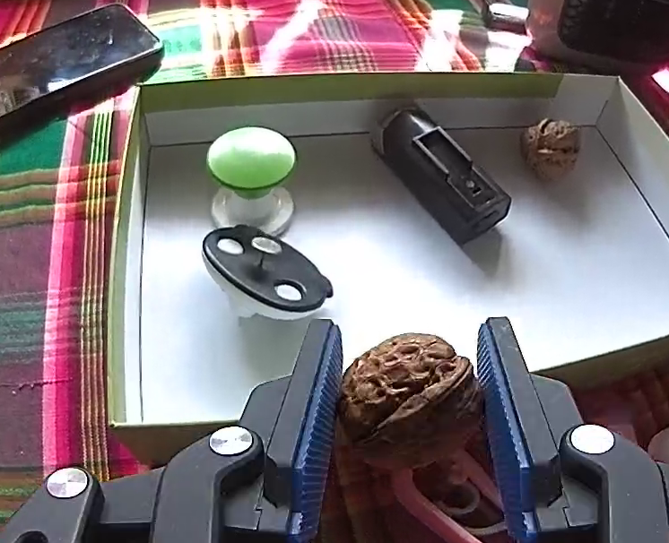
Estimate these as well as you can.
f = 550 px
How far does point 14,184 lie from the point of view of this shot, in millimetres?
223 mm

What's the depth of point 32,151 in this frame, in millimetres?
235 mm

How much extra depth does point 409,155 have over point 555,429, in millimetres?
145 mm

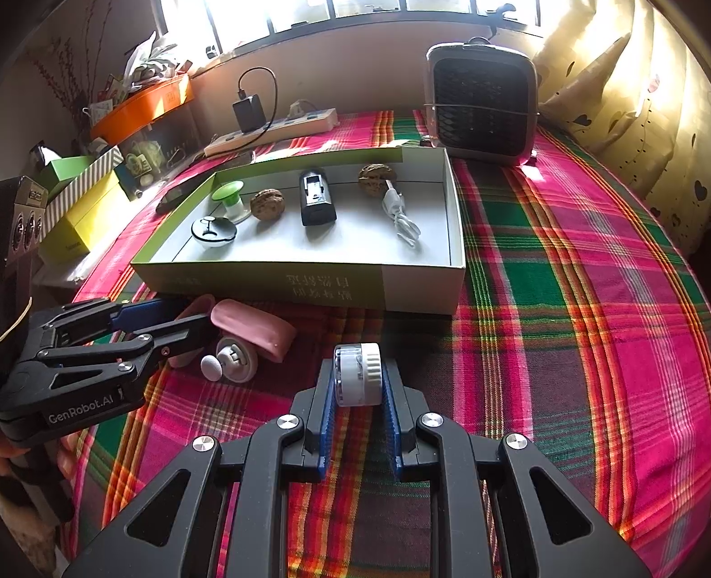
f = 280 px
How far does point 231,165 lie from the point of view of this shot, in millimetres?
342 mm

What's the depth of point 424,271 in this frame, in millimetres?
121 mm

How much extra depth does point 134,200 have over point 155,257, in millimetres?
229 mm

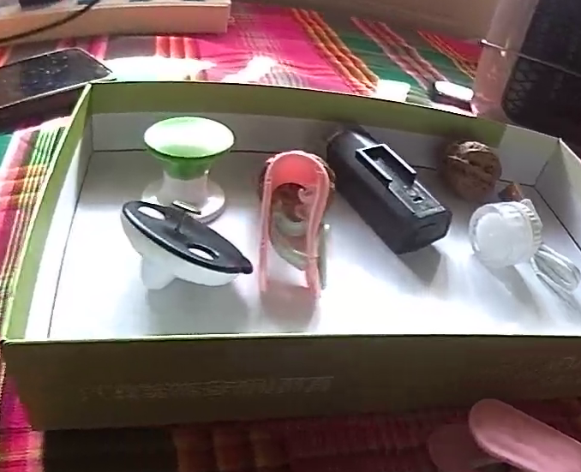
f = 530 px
How far does point 290,362 lie from the point of view of this shot, in millimetres?
122 mm

What's the depth of point 80,352 in this frame, in millimetres?
108 mm

How much extra depth does point 578,15 have over point 424,365, in millimetres?
147 mm

